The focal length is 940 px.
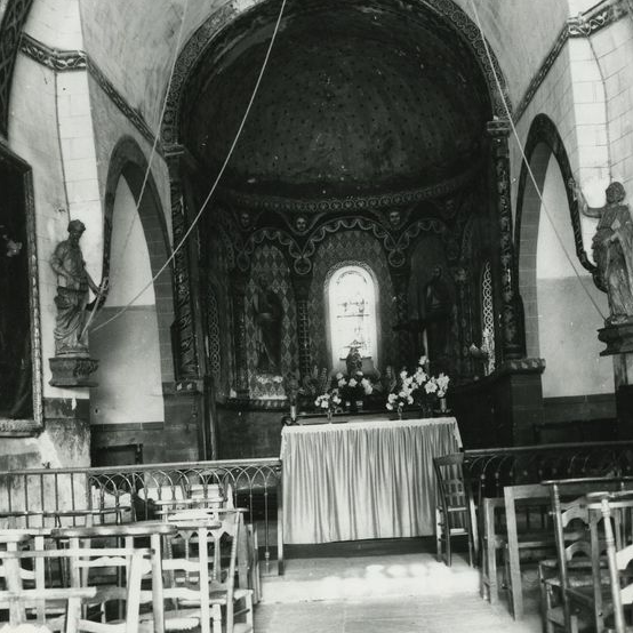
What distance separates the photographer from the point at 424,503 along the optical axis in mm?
8315

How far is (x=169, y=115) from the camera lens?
1279 cm

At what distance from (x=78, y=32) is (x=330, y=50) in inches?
238

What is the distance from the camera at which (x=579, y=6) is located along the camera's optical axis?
9.38 metres

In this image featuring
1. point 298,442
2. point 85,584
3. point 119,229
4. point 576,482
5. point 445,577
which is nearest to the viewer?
point 85,584

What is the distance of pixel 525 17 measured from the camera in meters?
10.8

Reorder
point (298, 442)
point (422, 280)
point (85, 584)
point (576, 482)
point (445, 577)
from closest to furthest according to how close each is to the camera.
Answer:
point (85, 584), point (576, 482), point (445, 577), point (298, 442), point (422, 280)

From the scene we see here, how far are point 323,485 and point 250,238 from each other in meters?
8.06

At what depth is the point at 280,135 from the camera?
15.7 metres

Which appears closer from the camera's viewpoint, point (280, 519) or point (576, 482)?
point (576, 482)

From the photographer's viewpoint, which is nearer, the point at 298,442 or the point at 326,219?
the point at 298,442

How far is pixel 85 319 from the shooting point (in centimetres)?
912

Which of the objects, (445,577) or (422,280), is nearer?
(445,577)

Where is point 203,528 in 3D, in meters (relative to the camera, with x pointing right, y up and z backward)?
(-0.48, -0.90, -3.99)

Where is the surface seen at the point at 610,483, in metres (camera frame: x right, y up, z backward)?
(1.66, -0.94, -5.27)

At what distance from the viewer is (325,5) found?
13426mm

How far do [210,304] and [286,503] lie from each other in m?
6.20

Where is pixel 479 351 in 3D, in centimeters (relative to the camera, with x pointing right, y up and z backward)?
(239, -51, -1375)

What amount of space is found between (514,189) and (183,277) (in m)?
4.55

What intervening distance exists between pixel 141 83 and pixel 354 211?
18.0ft

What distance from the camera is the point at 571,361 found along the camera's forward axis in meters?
12.0

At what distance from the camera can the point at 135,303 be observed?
41.7ft

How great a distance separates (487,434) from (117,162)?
6.30 meters
